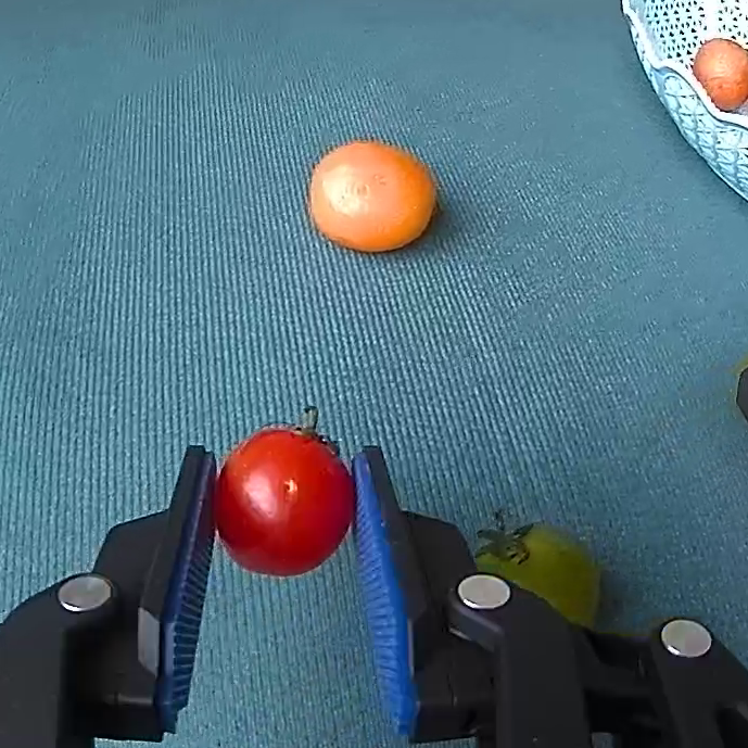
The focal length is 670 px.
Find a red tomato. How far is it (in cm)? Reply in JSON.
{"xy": [282, 493], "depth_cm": 10.8}
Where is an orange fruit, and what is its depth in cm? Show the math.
Location: (372, 194)
Opposite edges: (308, 195), (435, 195)
Size in pixels = 435 - 308 = 127 px
Real size: about 4.2 cm
Depth = focal length * real size / size in pixels = 670 * 4.2 / 127 = 22.2 cm
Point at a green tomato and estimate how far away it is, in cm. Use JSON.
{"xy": [542, 557], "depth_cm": 12.9}
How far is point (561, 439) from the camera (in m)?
0.180
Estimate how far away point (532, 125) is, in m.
0.283
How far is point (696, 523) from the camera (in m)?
0.160
